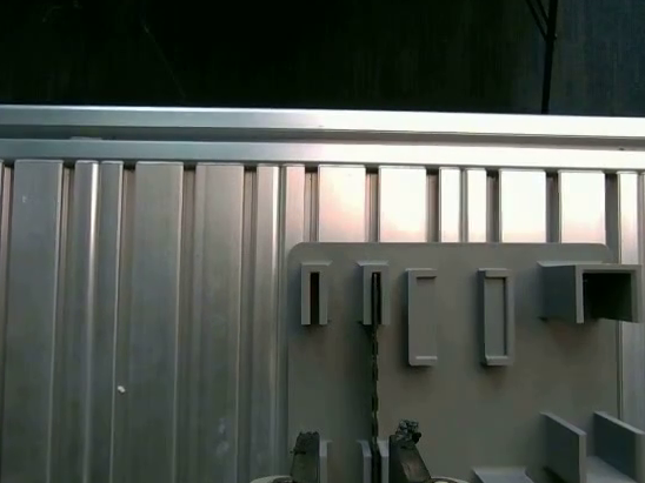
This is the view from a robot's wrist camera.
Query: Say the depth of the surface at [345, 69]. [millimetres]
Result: ~1133 mm
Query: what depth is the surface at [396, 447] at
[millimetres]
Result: ~149 mm
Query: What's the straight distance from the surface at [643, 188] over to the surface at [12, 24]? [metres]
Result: ~1.369 m
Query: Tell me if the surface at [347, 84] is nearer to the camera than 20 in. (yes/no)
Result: No
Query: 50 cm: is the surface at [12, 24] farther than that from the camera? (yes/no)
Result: Yes
